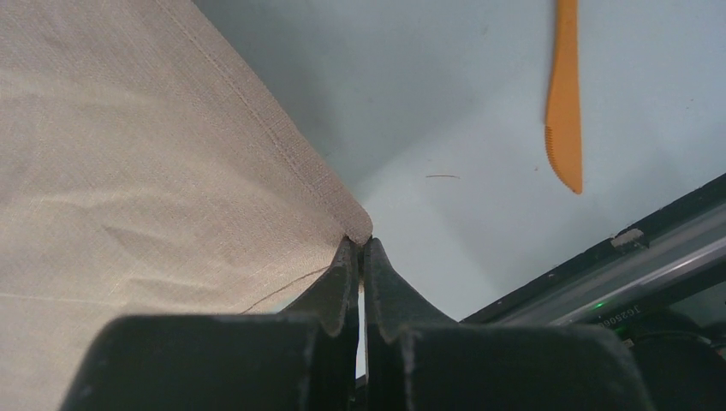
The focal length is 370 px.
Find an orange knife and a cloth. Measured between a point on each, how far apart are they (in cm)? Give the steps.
Orange knife: pixel (563, 139), depth ≈ 15.8 cm
Cloth: pixel (180, 210), depth ≈ 17.9 cm
Offset across the image ≈ 17.9 cm
Depth offset = 17.9 − 15.8 = 2.1 cm
Distance = √(offset across the image² + depth offset²) = √(17.9² + 2.1²) = 18.0 cm
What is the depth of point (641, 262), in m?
0.183
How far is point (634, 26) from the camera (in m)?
0.137
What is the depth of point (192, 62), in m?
0.145
